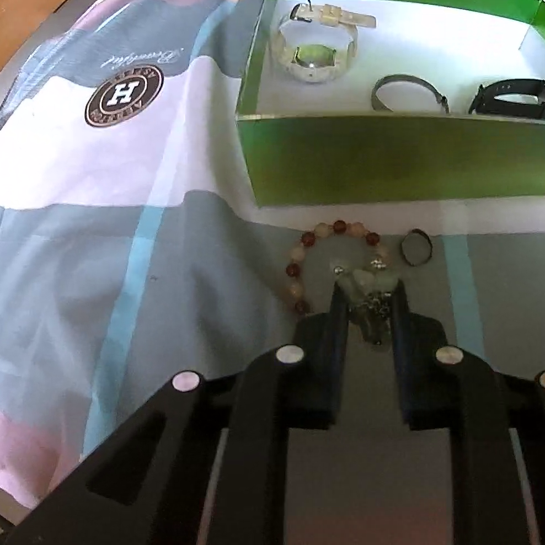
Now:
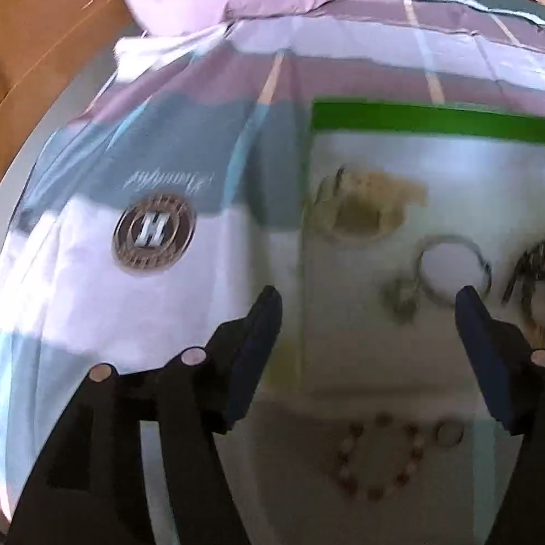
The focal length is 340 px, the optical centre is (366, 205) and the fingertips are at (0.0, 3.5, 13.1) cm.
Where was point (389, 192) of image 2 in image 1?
[343, 31]
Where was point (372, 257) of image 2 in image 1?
[329, 91]
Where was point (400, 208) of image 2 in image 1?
[355, 50]
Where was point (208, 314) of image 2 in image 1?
[167, 145]
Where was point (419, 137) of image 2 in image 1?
[374, 1]
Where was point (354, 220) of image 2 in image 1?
[311, 58]
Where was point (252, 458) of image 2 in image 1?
[198, 270]
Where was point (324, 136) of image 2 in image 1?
out of view
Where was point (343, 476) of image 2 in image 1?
[293, 294]
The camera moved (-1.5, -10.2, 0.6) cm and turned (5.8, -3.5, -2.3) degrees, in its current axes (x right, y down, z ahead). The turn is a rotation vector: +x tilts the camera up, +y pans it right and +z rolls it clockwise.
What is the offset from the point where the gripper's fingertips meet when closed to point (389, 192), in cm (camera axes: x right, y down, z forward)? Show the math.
Match in image 1: (343, 31)
Lens distortion: too large to triangulate
Depth by eye ≈ 21.9 cm
Right of the camera = (x - centre x) · depth / focal length = (389 - 366) · 21.9 / 340 = 1.5 cm
Down from the camera = (y - centre y) · depth / focal length = (192 - 205) · 21.9 / 340 = -0.8 cm
Offset = (right, down, depth) - fingertips = (1.5, -0.8, 21.9) - (0.0, 3.5, 13.1) = (1.5, -4.3, 8.8) cm
Between the fingers? no
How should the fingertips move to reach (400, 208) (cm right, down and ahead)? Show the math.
Match in image 1: (355, 50)
Lens distortion: too large to triangulate
Depth by eye ≈ 25.4 cm
Right of the camera = (x - centre x) · depth / focal length = (400 - 366) · 25.4 / 340 = 2.5 cm
Down from the camera = (y - centre y) · depth / focal length = (208 - 205) · 25.4 / 340 = 0.2 cm
Offset = (right, down, depth) - fingertips = (2.5, 0.2, 25.4) - (0.0, 3.5, 13.1) = (2.5, -3.3, 12.3) cm
Between the fingers? no
